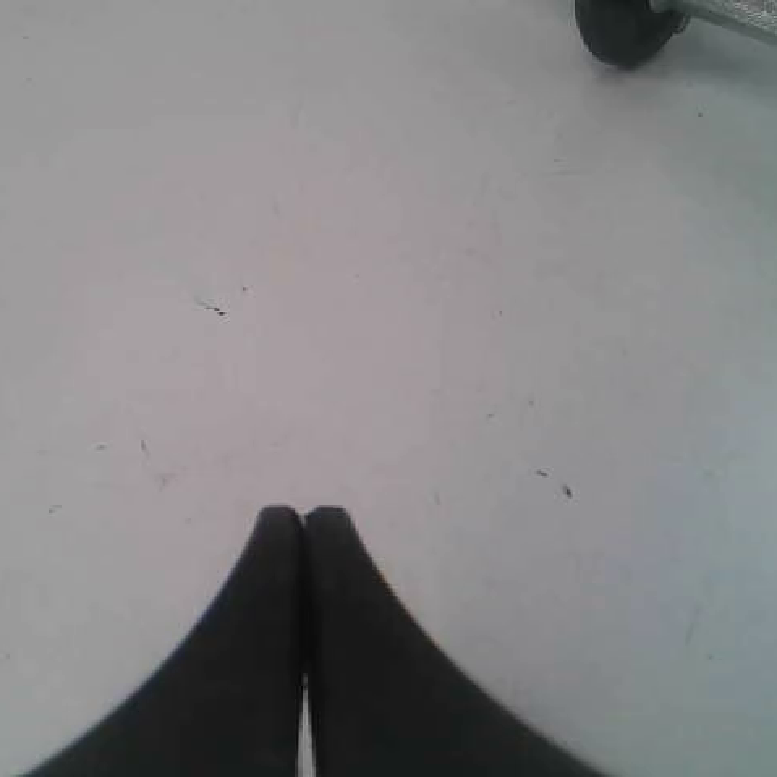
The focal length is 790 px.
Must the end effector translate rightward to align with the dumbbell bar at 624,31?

Yes.

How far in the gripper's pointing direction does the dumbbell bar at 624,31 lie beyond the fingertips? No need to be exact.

0.34m.

